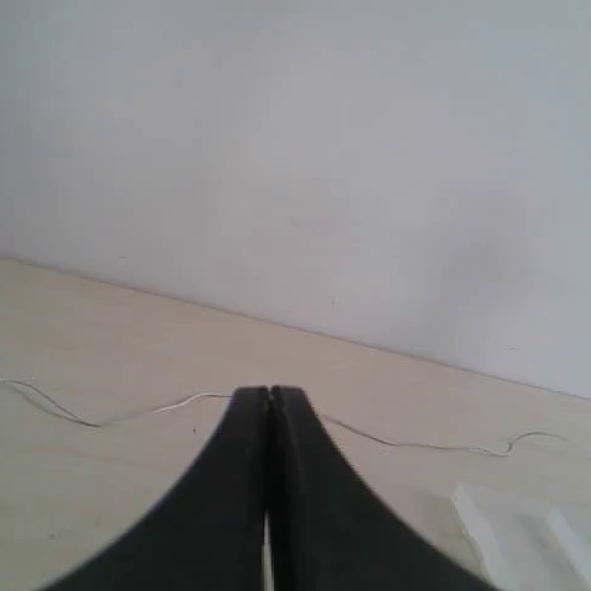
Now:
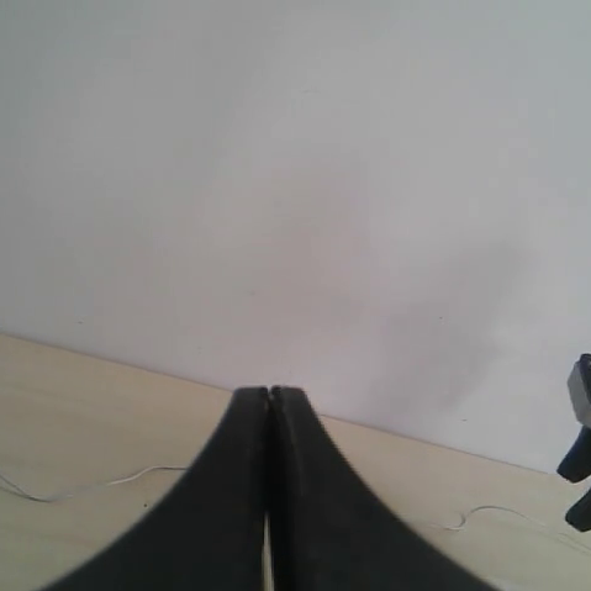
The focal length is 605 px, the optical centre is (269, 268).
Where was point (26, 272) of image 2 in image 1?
[67, 206]
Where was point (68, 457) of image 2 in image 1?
[118, 385]
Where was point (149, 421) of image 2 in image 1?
[194, 351]
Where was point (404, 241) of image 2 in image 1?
[451, 165]
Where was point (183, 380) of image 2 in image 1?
[225, 312]
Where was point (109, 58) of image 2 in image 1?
out of view
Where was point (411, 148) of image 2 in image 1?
[460, 64]
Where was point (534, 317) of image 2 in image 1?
[588, 243]
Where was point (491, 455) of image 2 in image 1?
[538, 384]
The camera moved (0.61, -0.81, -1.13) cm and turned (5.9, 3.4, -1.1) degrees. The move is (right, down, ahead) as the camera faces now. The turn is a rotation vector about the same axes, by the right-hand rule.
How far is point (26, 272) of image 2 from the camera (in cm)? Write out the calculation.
In image 1: (67, 206)
Lens distortion: small
With the camera's turn undone = (67, 206) rotated by (-5.9, -3.4, 1.1) degrees = (28, 264)
Parallax in y = 264 − 272 = -8 px, too small to triangulate
Depth by eye ≈ 65.0 cm
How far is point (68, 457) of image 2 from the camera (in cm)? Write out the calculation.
In image 1: (118, 385)
Lens distortion: small
With the camera's turn undone = (118, 385) rotated by (-5.9, -3.4, 1.1) degrees = (72, 450)
Parallax in y = 450 − 457 = -7 px, too small to triangulate
Depth by eye ≈ 51.4 cm
